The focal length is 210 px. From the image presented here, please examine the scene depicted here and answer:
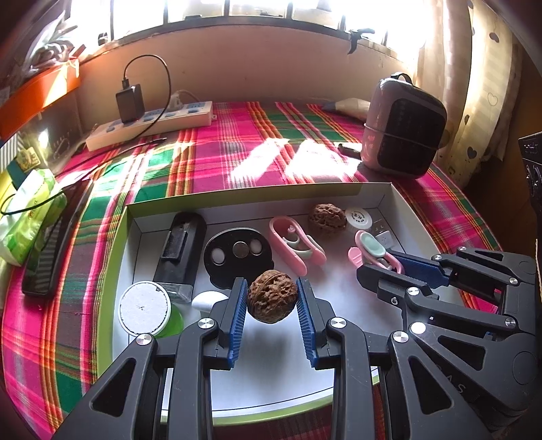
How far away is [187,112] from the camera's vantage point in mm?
291

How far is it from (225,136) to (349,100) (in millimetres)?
310

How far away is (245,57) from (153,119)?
9.99 inches

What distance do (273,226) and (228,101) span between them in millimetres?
413

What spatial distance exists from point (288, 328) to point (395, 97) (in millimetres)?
254

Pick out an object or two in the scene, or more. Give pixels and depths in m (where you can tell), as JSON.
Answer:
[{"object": "brown walnut", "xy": [271, 296], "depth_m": 0.102}, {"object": "tissue pack", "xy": [30, 213]}, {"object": "white-lidded green jar", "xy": [146, 308], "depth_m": 0.092}, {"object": "shallow white box", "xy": [402, 216], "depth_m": 0.168}, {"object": "black disc", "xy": [236, 254], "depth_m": 0.129}, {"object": "pink heater", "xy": [402, 128], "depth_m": 0.193}]

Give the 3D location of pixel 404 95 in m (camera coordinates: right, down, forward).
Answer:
(0.152, -0.153, 0.164)

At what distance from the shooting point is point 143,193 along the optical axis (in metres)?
0.194

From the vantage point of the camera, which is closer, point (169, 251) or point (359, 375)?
point (359, 375)

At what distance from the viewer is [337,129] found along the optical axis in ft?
1.124

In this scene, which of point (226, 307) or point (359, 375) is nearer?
point (359, 375)

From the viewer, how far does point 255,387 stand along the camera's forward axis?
0.098m

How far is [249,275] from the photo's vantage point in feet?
0.443

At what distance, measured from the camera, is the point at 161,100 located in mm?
370

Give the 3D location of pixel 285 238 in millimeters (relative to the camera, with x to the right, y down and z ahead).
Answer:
(11, 7, 155)

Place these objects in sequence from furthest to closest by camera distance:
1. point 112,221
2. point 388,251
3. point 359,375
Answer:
1. point 112,221
2. point 388,251
3. point 359,375

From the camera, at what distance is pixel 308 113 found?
1.255ft

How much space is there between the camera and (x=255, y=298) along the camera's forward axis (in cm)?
10.5
